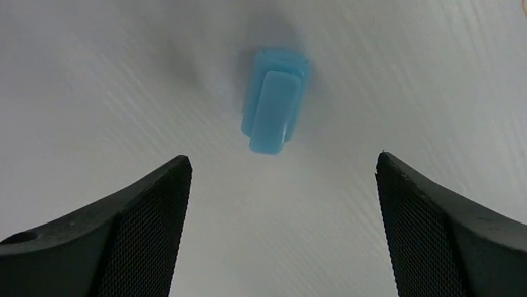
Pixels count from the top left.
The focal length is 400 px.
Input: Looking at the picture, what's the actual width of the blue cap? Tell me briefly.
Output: To fit around the blue cap, the fingers should spread 0.023 metres.
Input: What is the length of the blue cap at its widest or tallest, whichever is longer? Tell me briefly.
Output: The length of the blue cap is about 0.048 metres.
